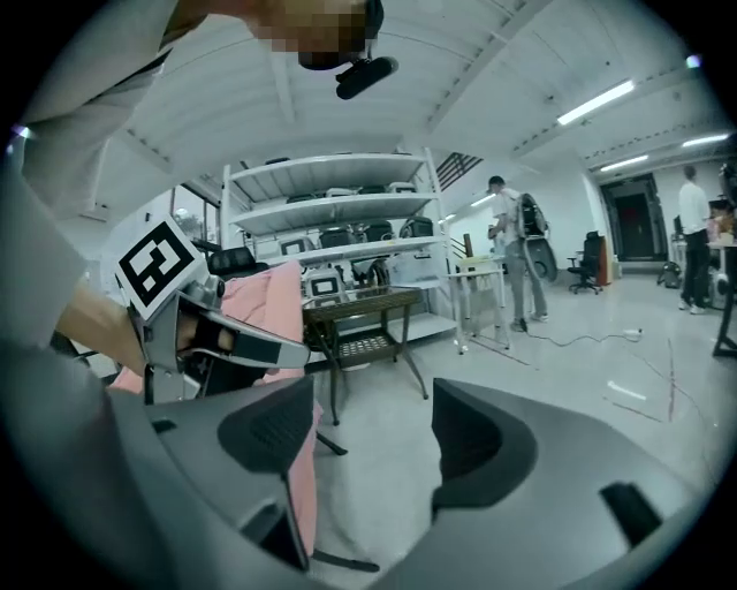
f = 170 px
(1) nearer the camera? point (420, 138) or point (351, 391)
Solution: point (351, 391)
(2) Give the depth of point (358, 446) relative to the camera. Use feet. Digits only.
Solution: 2.2
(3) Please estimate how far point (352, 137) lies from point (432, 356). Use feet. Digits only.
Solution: 9.4
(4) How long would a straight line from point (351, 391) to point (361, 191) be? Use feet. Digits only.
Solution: 5.8
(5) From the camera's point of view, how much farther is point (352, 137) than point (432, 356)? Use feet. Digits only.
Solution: 1.5
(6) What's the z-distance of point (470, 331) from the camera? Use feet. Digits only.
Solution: 5.9
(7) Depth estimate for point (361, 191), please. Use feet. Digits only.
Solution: 5.1
